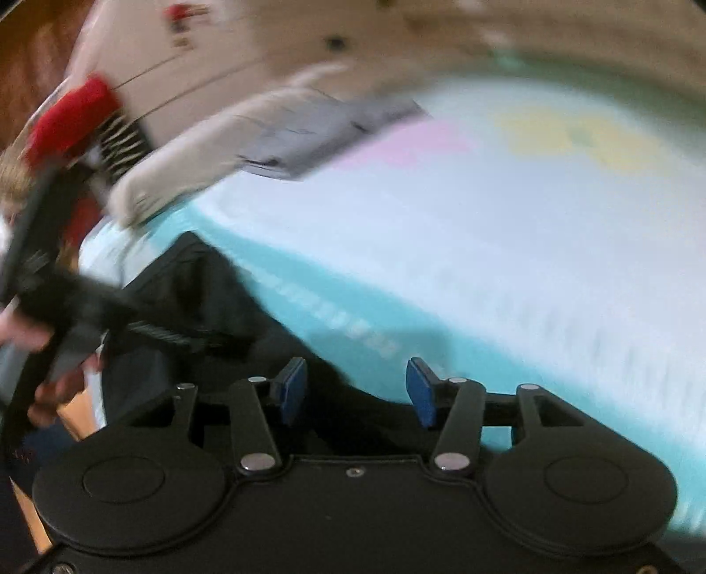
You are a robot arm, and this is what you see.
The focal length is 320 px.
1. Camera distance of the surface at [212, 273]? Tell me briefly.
Looks like 30.5 cm.
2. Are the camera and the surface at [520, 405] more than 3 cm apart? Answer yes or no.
Yes
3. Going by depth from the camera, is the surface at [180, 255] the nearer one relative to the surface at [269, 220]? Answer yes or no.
Yes
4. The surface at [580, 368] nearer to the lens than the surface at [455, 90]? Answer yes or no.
Yes
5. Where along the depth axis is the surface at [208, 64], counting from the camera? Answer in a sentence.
I'd say 67.8 cm.
